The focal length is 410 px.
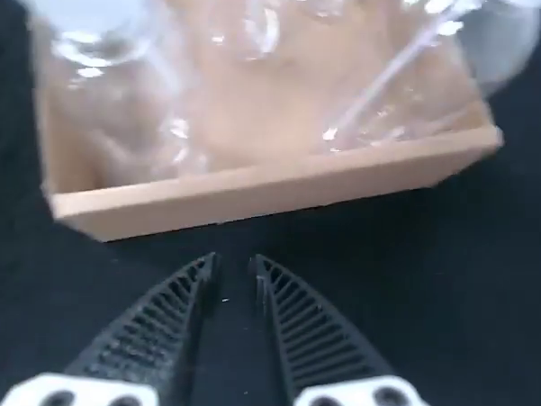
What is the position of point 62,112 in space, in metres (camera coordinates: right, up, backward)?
(-0.077, 0.033, -0.149)

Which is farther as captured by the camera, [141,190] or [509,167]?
[509,167]

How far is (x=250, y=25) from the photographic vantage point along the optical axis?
0.671ft

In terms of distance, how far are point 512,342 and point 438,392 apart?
0.130ft

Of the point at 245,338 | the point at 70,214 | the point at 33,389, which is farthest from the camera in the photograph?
the point at 245,338

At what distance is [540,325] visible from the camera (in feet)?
0.595

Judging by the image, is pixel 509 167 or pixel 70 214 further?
pixel 509 167

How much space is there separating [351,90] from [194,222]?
0.100 metres

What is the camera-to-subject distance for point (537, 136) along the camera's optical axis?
202 mm

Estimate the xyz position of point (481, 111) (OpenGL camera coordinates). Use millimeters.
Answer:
(74, 32, -146)

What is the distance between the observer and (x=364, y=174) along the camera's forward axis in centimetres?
14.7

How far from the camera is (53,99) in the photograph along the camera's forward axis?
0.467 feet

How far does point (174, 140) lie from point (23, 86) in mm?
72

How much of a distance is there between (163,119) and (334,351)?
5.26 inches

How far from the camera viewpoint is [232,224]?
179 mm

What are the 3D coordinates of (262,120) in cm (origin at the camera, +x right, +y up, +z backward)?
(-0.4, 4.0, -19.4)

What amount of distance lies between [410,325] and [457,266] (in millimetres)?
34

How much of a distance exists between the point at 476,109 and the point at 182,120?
12.2 centimetres

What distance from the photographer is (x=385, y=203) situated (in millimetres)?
188

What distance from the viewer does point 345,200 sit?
0.607 ft

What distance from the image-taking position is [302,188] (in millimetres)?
151

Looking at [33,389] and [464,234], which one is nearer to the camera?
[33,389]

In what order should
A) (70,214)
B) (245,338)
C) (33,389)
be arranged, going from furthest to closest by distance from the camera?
1. (245,338)
2. (70,214)
3. (33,389)
